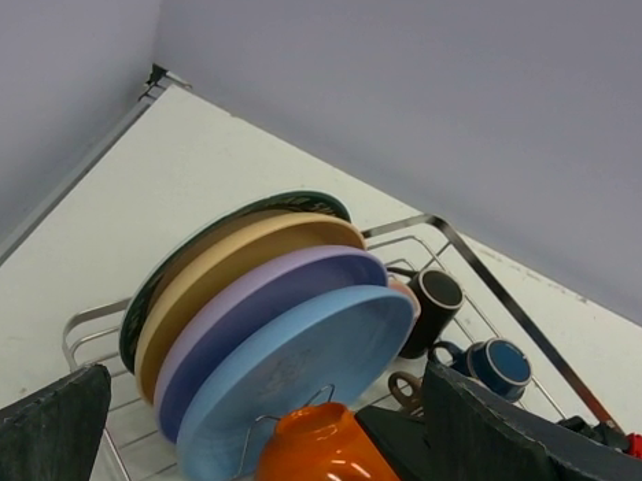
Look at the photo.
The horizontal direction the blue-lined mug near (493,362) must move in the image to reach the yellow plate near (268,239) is left.
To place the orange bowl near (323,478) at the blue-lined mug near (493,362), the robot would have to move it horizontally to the right in the image.
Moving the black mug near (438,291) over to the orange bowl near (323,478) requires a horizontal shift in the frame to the left.
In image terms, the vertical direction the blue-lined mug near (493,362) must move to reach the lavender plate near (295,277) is up.
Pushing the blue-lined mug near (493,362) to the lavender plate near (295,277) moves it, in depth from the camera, closer
